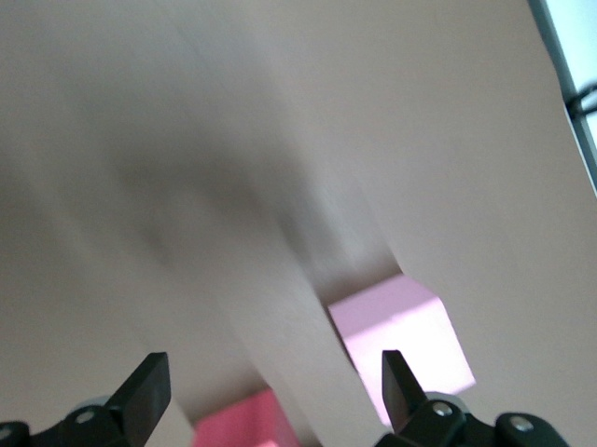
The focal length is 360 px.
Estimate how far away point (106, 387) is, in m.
0.251
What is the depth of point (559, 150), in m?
0.265
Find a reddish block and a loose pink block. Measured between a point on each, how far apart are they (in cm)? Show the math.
Reddish block: pixel (239, 419), depth ≈ 23.8 cm
Loose pink block: pixel (402, 340), depth ≈ 20.1 cm
Gap in the image plane ≈ 11.7 cm
Depth gap = 23.8 − 20.1 = 3.7 cm
Total distance = √(gap in the image plane² + depth gap²) = √(11.7² + 3.7²) = 12.3 cm
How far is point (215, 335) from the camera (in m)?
0.255
